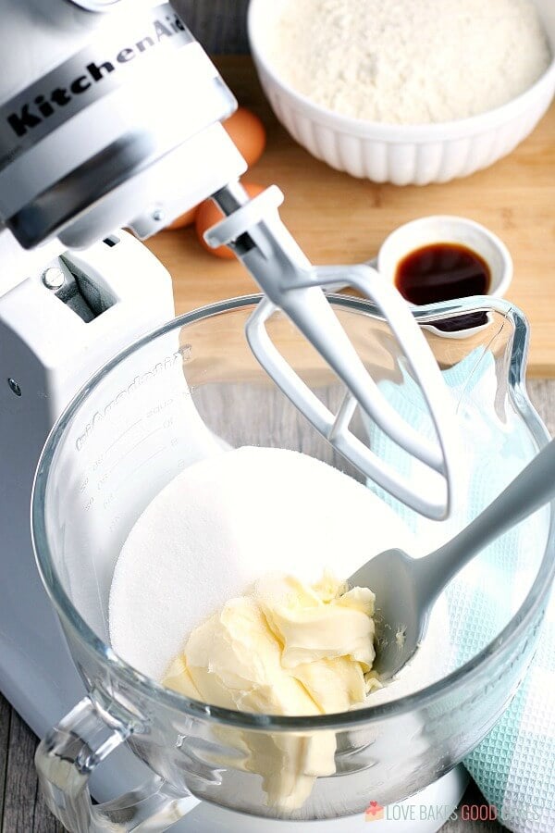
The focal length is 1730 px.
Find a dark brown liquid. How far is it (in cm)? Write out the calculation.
Pixel: (441, 274)
Edge pixels: (395, 278), (488, 270)
Apparent size = sqrt((488 - 395)^2 + (278 - 270)^2) = 93 px
Physical size ≈ 6.1 cm
Distance = focal length * physical size / apparent size = 1730 * 6.1 / 93 = 113.5 cm
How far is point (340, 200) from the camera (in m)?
1.201
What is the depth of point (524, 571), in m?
0.804
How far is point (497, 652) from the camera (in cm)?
72.9
